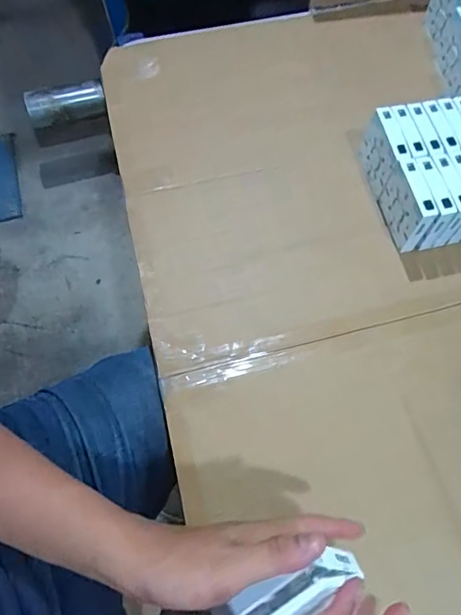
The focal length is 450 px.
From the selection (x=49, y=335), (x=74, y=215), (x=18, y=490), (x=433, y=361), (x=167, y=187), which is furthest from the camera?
(x=74, y=215)

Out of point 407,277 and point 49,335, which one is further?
point 49,335

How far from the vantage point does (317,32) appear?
0.78 metres

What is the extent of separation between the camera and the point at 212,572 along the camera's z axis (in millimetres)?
293

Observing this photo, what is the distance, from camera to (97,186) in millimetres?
1565

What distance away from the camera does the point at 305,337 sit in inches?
21.67

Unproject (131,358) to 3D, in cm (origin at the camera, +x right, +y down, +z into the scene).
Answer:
(-12.9, 6.6, 59.1)

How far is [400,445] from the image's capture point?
1.831 ft

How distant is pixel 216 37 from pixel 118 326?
2.763 feet

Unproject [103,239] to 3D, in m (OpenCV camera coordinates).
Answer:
(-0.418, -0.224, 1.494)

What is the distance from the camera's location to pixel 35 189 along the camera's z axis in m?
1.50

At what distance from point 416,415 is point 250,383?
20.6 cm

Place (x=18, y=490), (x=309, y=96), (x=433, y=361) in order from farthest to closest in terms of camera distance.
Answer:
(x=309, y=96), (x=433, y=361), (x=18, y=490)

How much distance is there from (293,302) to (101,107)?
1102mm

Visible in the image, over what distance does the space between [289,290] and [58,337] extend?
0.98 meters

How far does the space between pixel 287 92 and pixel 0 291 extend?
108.9cm

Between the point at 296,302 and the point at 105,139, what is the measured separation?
1267mm

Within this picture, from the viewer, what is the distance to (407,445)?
555 millimetres

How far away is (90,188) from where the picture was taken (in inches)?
61.33

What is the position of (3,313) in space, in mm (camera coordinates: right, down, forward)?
(-689, 18, 1382)

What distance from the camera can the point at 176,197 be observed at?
63.8 cm

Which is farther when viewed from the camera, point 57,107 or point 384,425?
point 57,107

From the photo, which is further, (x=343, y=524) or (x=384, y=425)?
(x=384, y=425)
